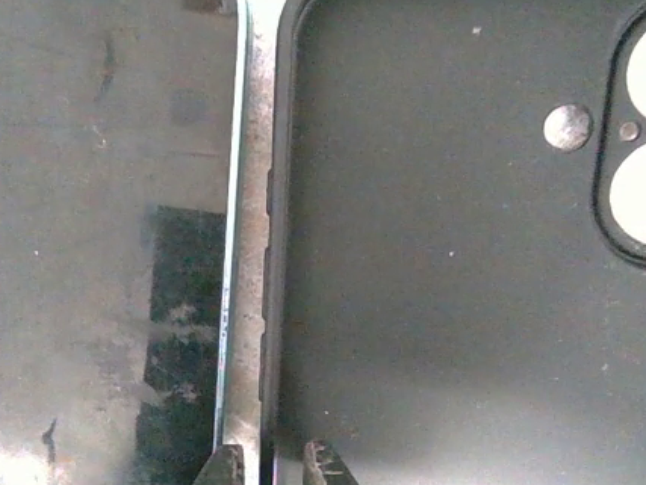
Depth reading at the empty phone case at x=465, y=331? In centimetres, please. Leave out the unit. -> 10.0
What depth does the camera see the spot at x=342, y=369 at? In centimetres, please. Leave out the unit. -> 9.7
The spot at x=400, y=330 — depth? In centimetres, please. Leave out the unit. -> 9.8
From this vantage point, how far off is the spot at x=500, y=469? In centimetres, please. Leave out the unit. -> 10.3
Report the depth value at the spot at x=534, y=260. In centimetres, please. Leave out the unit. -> 9.8
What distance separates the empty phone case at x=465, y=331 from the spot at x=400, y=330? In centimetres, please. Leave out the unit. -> 1.1
